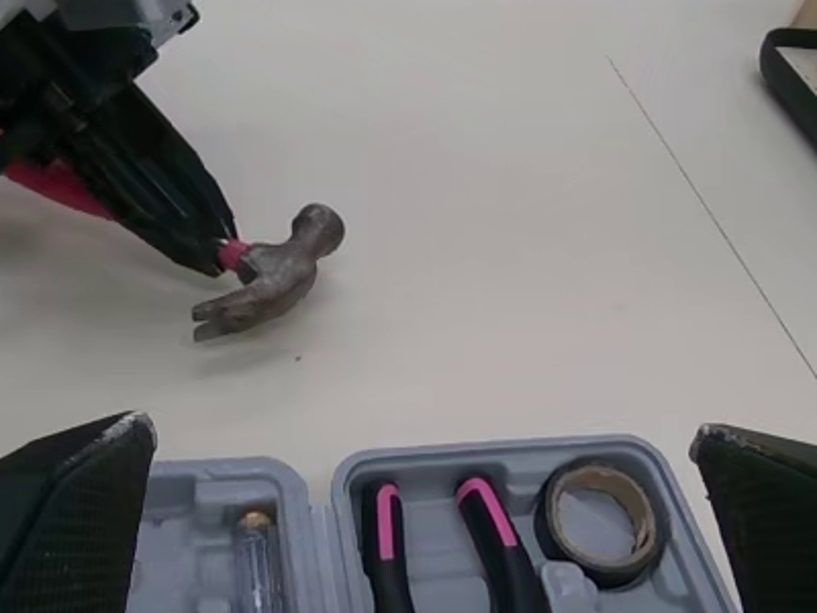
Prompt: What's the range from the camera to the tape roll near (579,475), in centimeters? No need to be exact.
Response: About 27 cm from the camera.

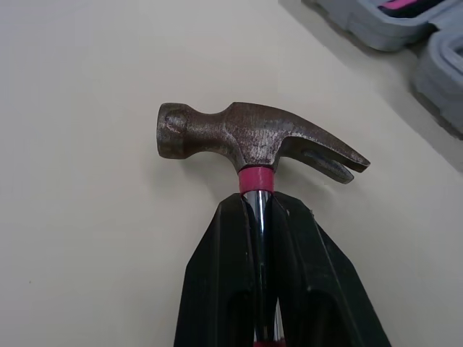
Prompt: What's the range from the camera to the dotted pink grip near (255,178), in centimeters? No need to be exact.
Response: About 9 cm from the camera.

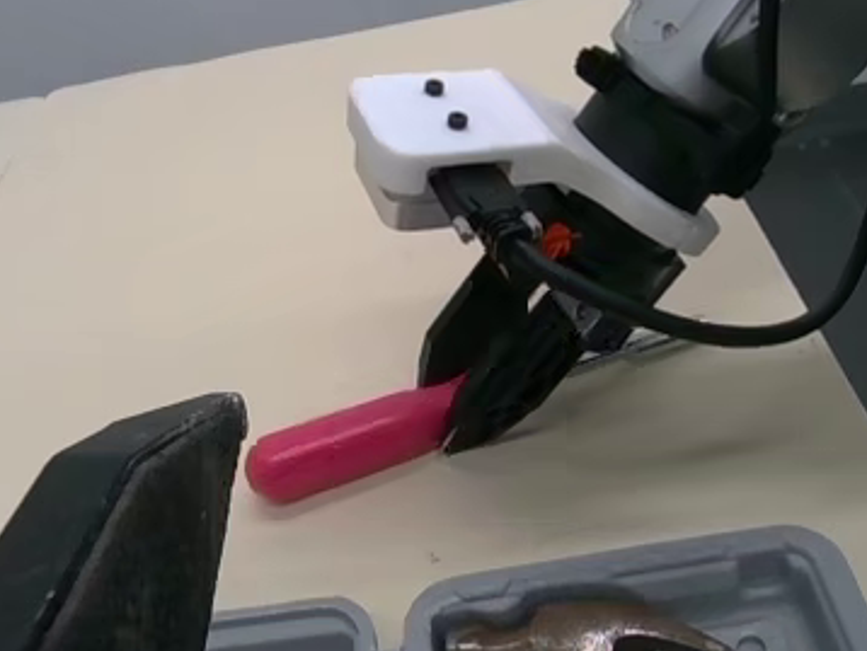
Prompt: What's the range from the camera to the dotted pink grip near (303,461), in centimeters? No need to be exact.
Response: About 31 cm from the camera.

